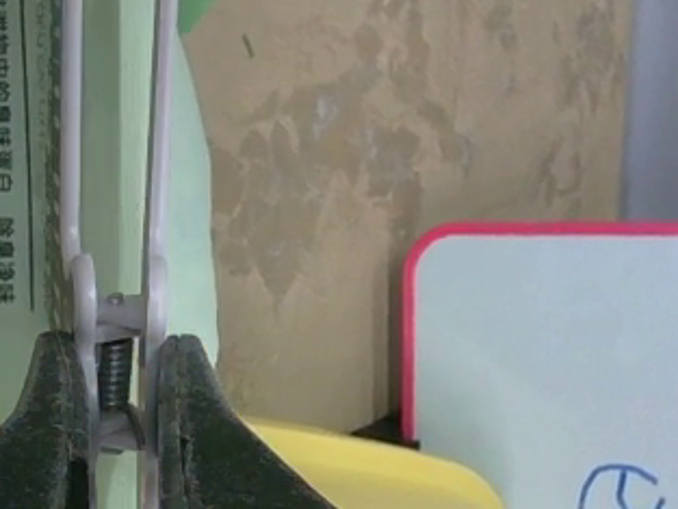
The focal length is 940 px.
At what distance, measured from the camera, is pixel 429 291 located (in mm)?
480

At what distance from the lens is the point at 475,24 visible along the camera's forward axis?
0.524 m

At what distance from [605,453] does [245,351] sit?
17.8 centimetres

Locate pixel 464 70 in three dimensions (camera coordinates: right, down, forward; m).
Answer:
(0.063, -0.098, 0.523)

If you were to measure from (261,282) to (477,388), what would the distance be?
121 millimetres

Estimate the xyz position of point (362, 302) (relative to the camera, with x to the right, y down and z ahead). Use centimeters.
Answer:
(1.0, 2.5, 49.8)

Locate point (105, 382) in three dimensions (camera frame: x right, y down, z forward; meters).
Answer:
(-0.029, 0.016, 0.115)

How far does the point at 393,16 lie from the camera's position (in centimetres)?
48.5

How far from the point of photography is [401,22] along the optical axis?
48.9cm

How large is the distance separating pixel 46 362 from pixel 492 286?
1.223 feet

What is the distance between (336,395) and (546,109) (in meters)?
0.210

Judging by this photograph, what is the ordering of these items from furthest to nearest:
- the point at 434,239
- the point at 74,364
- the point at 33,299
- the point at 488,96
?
the point at 488,96 → the point at 434,239 → the point at 33,299 → the point at 74,364

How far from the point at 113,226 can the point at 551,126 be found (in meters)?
0.458

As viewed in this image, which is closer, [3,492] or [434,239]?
[3,492]

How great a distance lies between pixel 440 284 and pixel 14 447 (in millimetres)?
396

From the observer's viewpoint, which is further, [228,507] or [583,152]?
[583,152]

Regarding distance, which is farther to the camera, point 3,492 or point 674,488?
point 674,488

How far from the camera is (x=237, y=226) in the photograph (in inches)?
17.22

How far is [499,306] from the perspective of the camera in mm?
478

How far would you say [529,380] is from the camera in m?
0.482

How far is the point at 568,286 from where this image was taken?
18.58 inches

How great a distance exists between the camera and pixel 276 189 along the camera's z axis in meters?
0.450

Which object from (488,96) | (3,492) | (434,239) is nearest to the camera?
(3,492)
